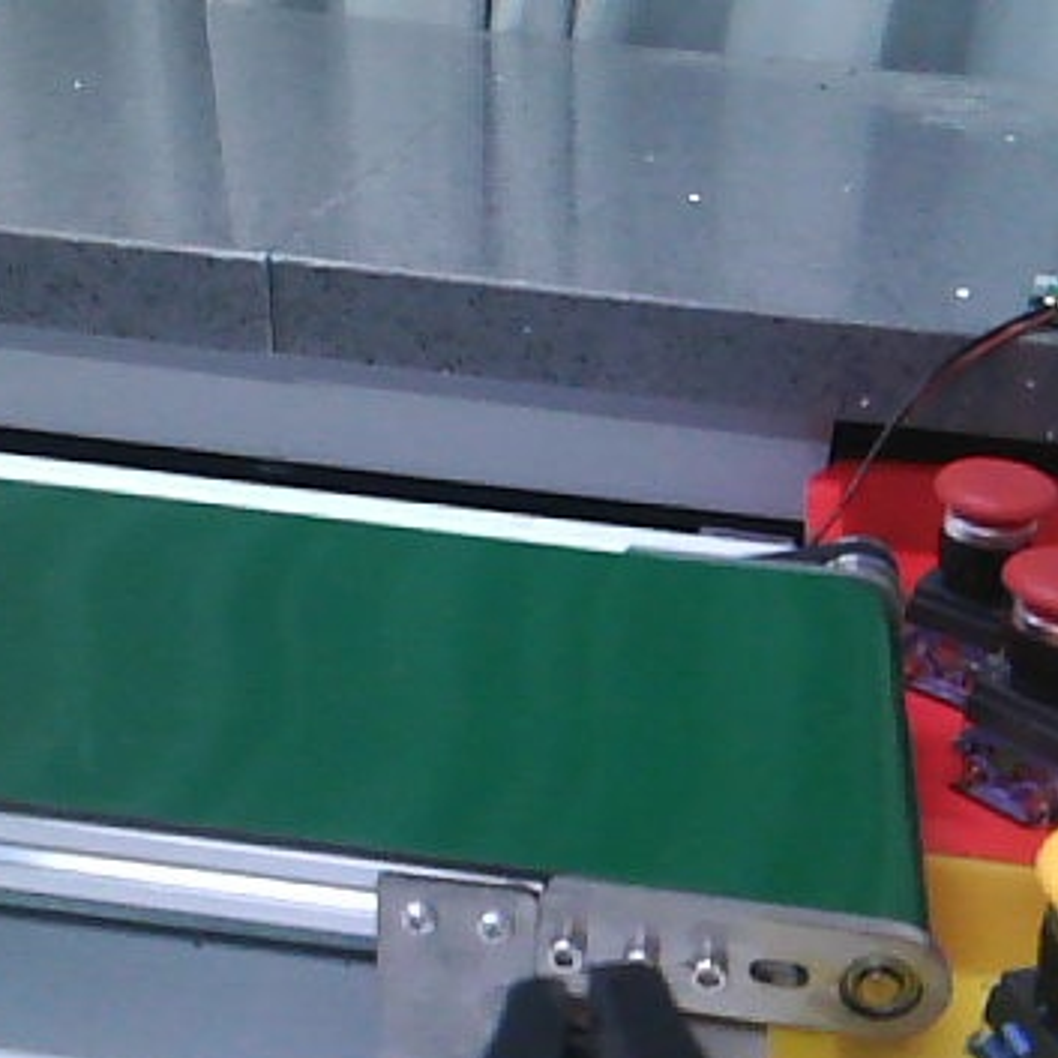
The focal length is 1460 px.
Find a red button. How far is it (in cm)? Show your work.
Position in the image: (990, 493)
Edge pixels: (935, 483), (1053, 502)
Apparent span = √((1053 - 935)² + (502 - 483)²) = 120 px
Physical span ≈ 3.5 cm
Distance from the camera = focal length × physical span / apparent span = 1460 × 3.5 / 120 = 42.6 cm
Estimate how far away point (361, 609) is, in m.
0.38
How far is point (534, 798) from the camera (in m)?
0.32
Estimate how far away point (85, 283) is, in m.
0.59
